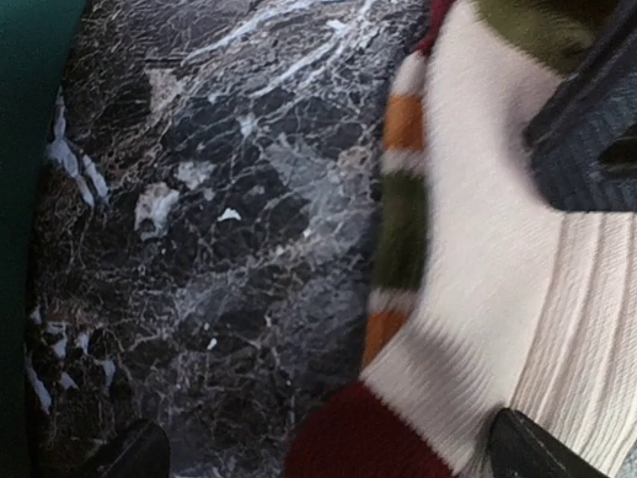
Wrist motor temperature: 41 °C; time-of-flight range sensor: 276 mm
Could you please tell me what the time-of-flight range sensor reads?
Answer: 276 mm
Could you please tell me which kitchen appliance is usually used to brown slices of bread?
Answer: A toaster
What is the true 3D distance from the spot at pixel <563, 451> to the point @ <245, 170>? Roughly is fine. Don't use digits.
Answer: Ten centimetres.
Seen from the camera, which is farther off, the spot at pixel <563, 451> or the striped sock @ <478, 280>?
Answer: The striped sock @ <478, 280>.
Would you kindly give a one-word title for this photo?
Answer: Laundry
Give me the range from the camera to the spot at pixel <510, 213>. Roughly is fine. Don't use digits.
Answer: Ten centimetres.
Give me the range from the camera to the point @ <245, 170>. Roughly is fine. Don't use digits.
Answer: Eleven centimetres.
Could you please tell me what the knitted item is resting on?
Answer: The knitted item is resting on a dark, marble-patterned surface with pale veins.
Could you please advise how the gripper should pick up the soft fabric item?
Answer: Pinch a fold of the fabric gently and lift slowly so it doesn't snag or stretch.
